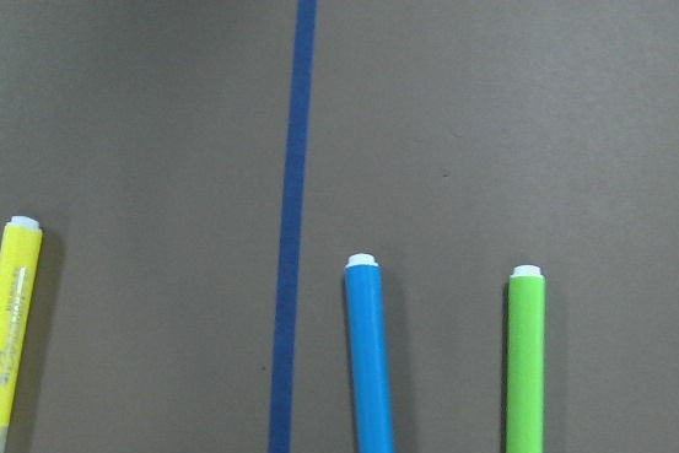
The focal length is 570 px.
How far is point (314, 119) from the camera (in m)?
0.277
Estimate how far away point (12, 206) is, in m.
0.273
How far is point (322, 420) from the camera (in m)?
0.253
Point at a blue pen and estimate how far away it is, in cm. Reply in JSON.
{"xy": [361, 275], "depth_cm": 24.7}
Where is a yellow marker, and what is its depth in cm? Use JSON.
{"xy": [20, 248], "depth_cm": 25.6}
